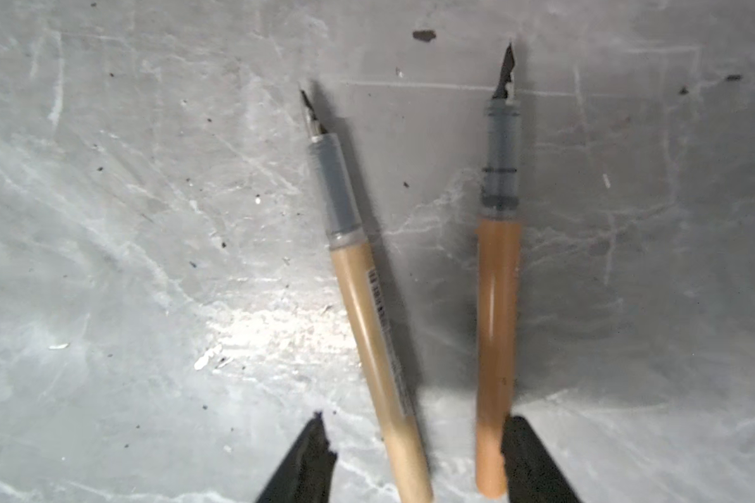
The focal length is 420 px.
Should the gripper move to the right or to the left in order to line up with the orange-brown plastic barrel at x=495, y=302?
right
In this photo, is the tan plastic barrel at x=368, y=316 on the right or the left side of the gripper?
left
